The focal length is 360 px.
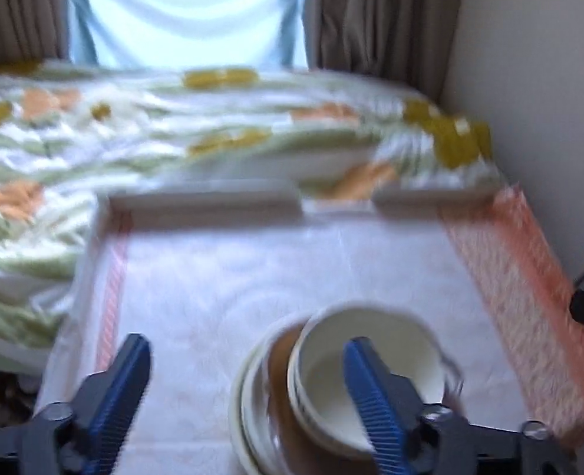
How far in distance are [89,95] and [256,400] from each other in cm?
110.2

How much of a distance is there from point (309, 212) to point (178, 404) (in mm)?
299

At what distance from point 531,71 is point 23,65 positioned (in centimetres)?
189.3

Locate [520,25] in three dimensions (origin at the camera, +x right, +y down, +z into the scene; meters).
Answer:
(0.804, -0.718, 0.907)

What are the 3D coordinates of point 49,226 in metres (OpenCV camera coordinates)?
(-0.497, -0.026, 0.631)

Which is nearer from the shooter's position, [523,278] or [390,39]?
[523,278]

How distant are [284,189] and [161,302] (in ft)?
0.714

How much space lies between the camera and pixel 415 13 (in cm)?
124.4

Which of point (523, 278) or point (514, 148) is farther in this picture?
point (514, 148)

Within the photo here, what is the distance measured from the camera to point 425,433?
0.074 metres

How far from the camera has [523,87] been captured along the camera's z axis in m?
0.972

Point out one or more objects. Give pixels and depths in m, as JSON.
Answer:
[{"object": "white cloth", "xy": [249, 277], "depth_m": 0.409}, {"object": "brown plate", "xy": [296, 454], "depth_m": 0.207}, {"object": "raised white ledge", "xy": [202, 200], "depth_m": 0.465}, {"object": "floral quilt", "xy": [72, 147], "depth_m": 0.840}]

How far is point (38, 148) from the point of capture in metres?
0.819

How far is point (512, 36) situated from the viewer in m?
0.957

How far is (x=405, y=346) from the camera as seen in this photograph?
0.899 ft

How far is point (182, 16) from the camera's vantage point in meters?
1.280

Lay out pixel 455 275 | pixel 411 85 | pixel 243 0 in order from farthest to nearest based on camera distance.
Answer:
pixel 411 85, pixel 243 0, pixel 455 275

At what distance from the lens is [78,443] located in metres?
0.061
